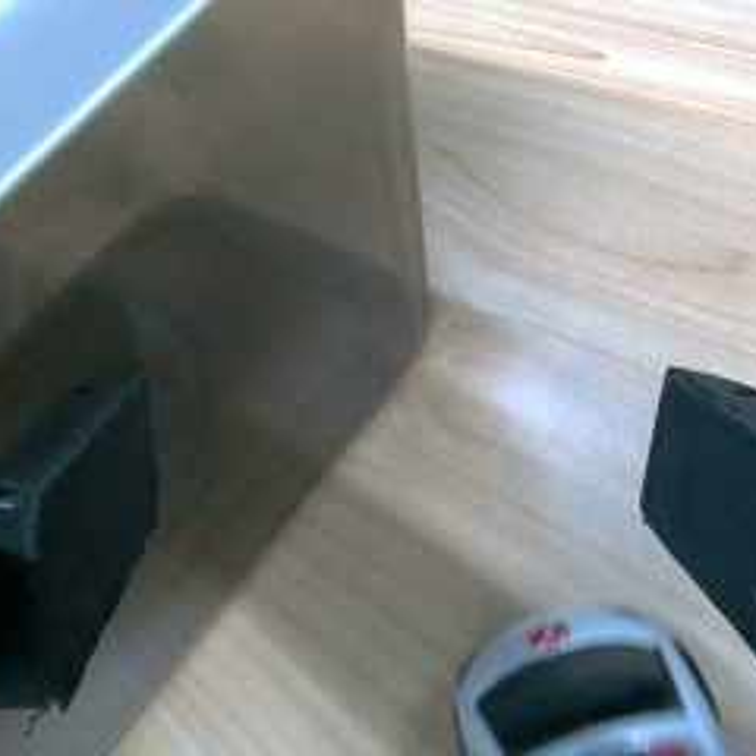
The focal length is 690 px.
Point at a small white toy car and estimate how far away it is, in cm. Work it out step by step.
Position in the image: (581, 685)
Edge pixels: (461, 681), (704, 681)
Span in the image = 704 − 461 = 243 px
True span ≈ 4.1 cm
Depth = focal length × true span / span in the image = 690 × 4.1 / 243 = 11.6 cm
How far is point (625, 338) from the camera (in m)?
0.17
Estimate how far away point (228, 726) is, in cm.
14.5
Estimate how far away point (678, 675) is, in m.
0.11
